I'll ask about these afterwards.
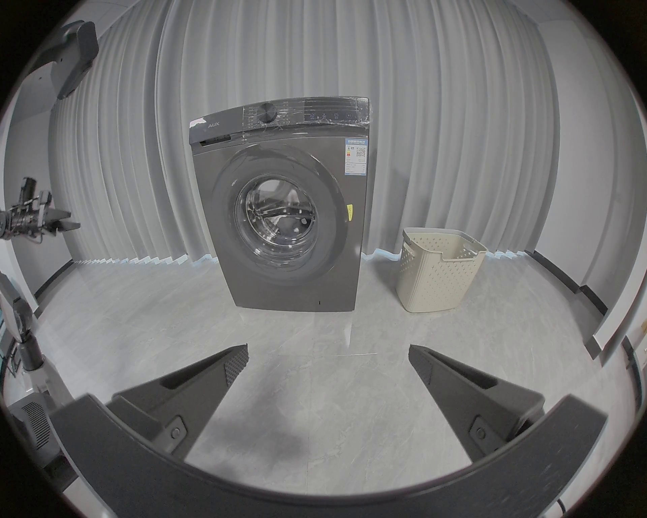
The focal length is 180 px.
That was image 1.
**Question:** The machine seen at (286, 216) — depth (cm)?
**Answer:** 63.2 cm

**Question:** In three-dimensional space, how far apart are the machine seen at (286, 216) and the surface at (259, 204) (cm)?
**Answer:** 10.7 cm

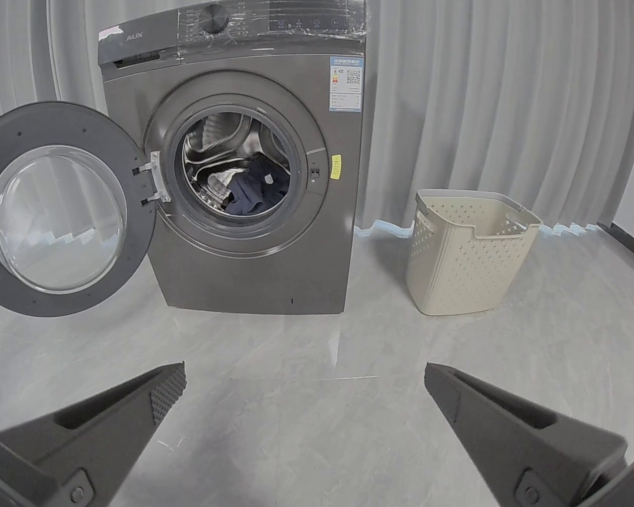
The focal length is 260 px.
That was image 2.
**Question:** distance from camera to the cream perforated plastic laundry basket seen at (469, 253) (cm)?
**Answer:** 67.7 cm

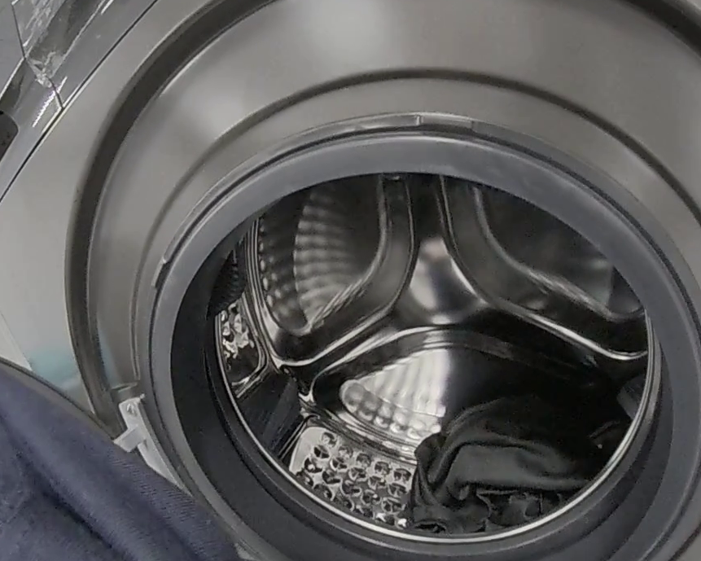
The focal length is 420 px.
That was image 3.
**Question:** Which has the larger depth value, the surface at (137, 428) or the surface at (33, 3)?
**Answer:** The surface at (137, 428)

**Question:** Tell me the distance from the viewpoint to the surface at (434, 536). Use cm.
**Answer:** 31.9 cm

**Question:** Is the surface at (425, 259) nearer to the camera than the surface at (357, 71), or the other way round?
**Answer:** The surface at (357, 71)

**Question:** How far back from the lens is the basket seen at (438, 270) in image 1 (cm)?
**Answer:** 64.3 cm

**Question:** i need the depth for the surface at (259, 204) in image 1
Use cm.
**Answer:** 60.1 cm

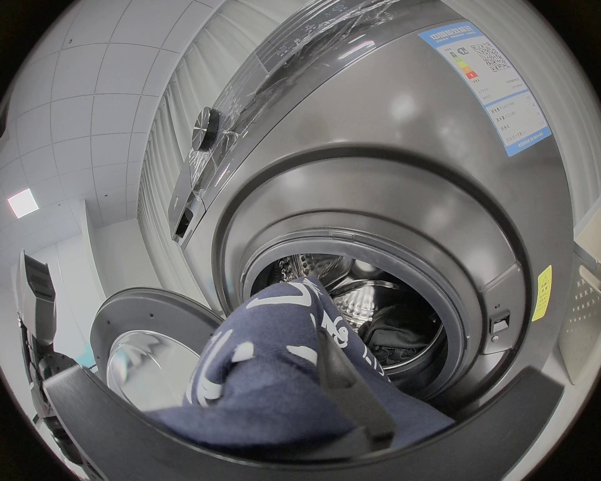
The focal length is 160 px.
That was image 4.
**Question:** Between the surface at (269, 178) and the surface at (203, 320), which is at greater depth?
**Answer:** The surface at (203, 320)

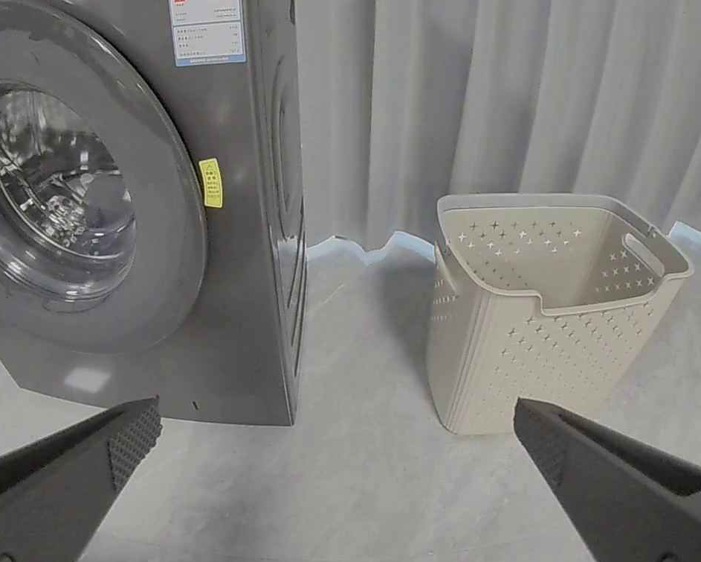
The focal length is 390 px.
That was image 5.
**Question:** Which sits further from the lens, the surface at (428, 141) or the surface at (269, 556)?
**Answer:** The surface at (428, 141)

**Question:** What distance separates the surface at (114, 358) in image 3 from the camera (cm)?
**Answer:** 26.8 cm

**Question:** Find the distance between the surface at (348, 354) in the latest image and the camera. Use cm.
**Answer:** 82.3 cm

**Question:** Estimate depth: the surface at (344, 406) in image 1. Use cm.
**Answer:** 44.8 cm

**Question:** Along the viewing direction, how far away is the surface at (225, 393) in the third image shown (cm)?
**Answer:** 32.9 cm

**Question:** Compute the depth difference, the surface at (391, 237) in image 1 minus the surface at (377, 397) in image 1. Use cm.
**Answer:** 76.4 cm

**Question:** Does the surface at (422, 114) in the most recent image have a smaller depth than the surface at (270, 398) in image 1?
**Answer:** No

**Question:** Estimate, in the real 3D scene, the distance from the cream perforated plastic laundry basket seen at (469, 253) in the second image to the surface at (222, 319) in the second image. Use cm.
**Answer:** 77.1 cm

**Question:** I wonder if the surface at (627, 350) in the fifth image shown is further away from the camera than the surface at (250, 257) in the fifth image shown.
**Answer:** Yes

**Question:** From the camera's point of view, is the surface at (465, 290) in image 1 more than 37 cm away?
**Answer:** Yes

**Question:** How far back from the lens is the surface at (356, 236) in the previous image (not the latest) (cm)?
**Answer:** 12.9 cm

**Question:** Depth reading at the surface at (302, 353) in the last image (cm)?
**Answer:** 82.1 cm

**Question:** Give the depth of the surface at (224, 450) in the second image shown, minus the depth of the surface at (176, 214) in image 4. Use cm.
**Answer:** 19.2 cm

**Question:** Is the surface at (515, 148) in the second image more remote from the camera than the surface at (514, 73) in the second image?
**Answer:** Yes

